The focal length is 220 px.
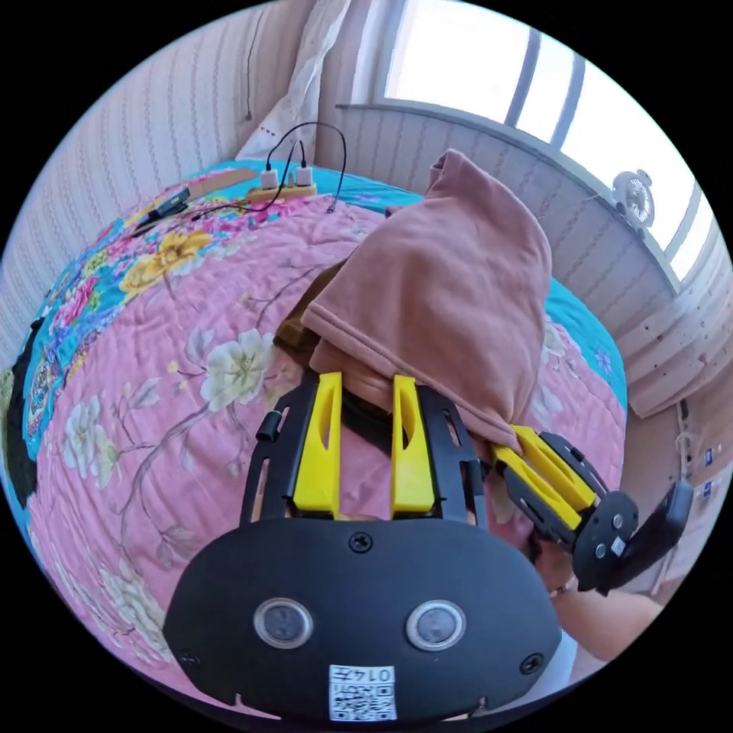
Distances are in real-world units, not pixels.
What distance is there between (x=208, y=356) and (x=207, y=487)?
13.4 cm

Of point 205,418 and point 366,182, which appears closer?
point 205,418

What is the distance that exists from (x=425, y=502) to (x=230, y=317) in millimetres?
270

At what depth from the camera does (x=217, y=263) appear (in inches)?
10.70

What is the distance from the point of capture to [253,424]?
17.6 cm

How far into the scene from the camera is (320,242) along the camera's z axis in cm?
31.0

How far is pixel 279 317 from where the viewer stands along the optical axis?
230mm

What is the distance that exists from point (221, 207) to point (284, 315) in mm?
489

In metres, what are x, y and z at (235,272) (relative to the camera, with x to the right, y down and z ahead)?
(-0.196, -0.149, 0.261)

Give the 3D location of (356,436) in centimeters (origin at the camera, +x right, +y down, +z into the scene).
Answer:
(-1.1, 5.5, 18.4)

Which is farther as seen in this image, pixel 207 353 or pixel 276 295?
pixel 276 295

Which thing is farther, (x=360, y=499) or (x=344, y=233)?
(x=344, y=233)

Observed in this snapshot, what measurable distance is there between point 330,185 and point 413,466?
673mm

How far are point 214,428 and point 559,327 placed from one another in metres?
0.551

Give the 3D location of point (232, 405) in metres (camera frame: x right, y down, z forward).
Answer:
(-0.129, 0.030, 0.179)

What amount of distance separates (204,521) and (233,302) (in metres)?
0.246

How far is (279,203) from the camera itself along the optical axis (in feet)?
1.289

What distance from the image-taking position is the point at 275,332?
0.221 m

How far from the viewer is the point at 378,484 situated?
0.167 metres

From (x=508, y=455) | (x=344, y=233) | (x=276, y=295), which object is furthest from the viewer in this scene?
(x=344, y=233)

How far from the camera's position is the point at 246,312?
230 millimetres

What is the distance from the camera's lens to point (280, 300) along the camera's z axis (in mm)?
243

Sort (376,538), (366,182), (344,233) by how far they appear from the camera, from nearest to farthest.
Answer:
(376,538) < (344,233) < (366,182)
